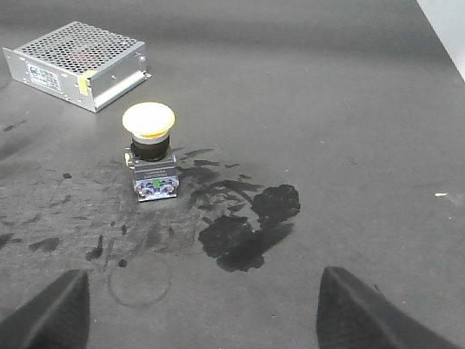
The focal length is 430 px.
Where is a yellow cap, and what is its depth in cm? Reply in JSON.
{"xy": [148, 119], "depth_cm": 31.8}
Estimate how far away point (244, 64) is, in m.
0.54
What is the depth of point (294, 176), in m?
0.39
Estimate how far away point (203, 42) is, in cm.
58.6
